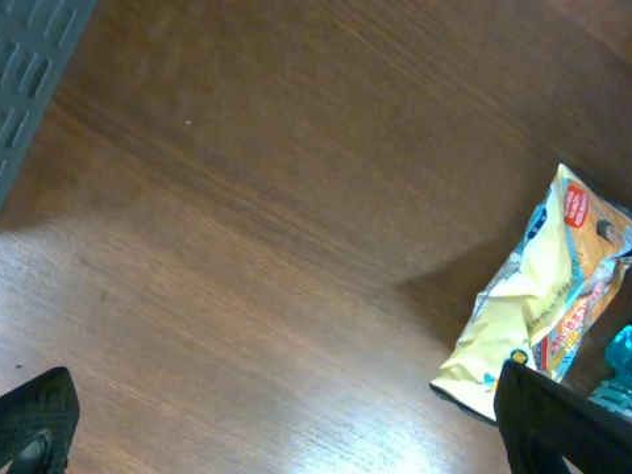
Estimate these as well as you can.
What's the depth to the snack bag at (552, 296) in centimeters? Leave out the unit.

33.1

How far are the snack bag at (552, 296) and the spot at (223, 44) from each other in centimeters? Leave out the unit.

31.5

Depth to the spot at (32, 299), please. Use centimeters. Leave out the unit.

33.0

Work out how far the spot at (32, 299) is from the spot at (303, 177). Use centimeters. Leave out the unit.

24.1

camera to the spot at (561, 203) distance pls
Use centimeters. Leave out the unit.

32.7

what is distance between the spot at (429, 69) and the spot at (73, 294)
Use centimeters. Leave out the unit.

33.8

